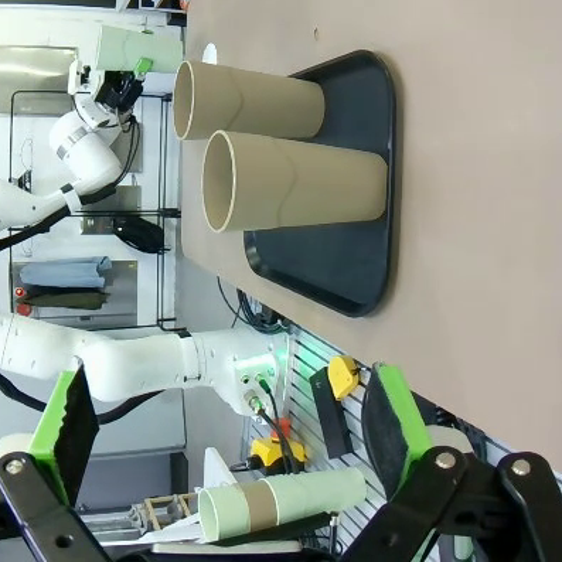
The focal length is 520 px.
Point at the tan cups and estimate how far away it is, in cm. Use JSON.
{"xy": [261, 109], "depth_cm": 53.1}
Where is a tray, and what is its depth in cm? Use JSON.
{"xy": [358, 237], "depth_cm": 50.5}
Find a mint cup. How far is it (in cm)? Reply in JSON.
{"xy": [282, 504], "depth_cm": 65.8}
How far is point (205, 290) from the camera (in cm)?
368.0
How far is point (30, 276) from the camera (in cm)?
373.0
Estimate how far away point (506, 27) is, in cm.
31.2
